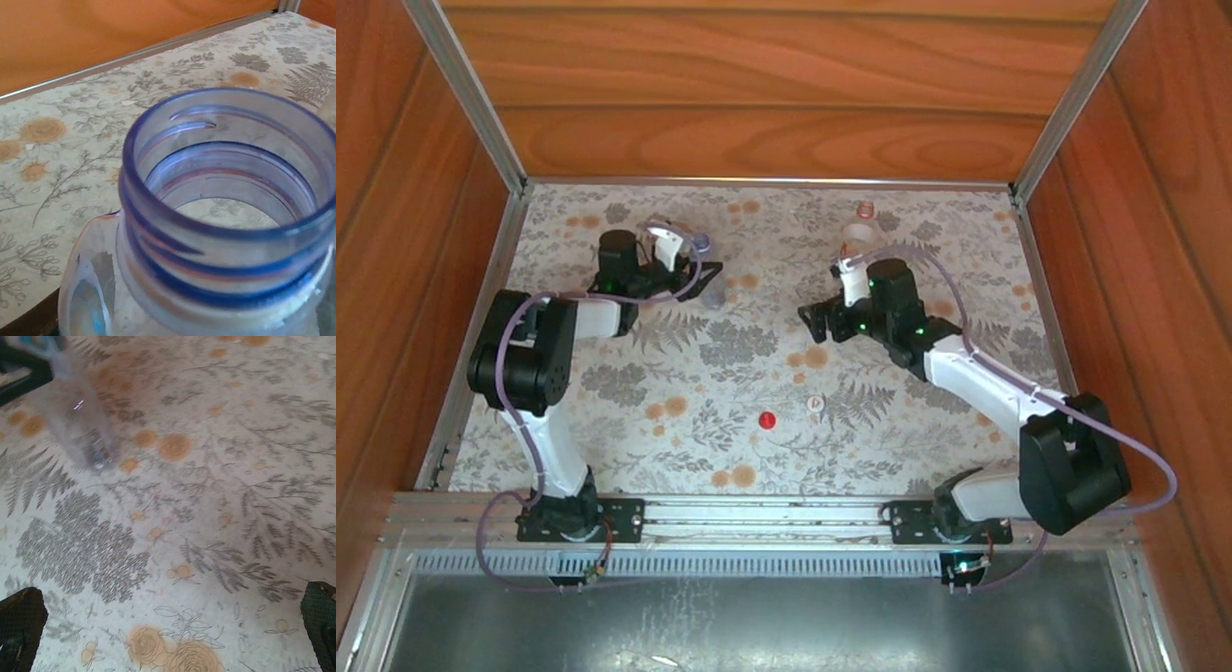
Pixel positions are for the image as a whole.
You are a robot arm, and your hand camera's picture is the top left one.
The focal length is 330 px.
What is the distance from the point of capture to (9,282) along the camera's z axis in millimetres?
218

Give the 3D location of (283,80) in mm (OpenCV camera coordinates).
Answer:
(163, -123, 442)

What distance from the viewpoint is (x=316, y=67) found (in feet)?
1.590

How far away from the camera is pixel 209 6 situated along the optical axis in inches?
22.40

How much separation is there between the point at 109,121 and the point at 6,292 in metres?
0.182

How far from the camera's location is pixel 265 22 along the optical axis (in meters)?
0.611

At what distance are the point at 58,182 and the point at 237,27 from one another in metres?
0.455

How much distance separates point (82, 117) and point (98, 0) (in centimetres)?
17.4

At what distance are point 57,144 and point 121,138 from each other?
0.188ft

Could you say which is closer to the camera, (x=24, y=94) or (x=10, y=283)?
(x=10, y=283)

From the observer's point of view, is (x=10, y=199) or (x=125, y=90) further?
(x=125, y=90)

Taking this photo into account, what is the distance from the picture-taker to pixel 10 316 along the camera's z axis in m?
0.204

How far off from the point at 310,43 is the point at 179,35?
0.234 m

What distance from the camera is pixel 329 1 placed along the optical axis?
26.02 inches

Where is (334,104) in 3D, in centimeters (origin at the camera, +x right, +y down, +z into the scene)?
(15.7, -5.9, 29.1)

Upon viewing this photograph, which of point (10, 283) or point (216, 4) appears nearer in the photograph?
point (10, 283)

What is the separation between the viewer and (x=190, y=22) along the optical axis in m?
0.558

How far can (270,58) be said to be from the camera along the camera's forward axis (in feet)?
1.611

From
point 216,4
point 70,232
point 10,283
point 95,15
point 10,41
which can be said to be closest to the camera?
point 10,283

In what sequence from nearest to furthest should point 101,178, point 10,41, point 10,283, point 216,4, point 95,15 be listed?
point 10,283
point 101,178
point 10,41
point 95,15
point 216,4

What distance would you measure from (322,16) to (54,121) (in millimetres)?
645

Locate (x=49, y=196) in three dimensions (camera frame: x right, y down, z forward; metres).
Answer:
(-0.091, 0.021, 0.269)

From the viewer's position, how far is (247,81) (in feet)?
1.417
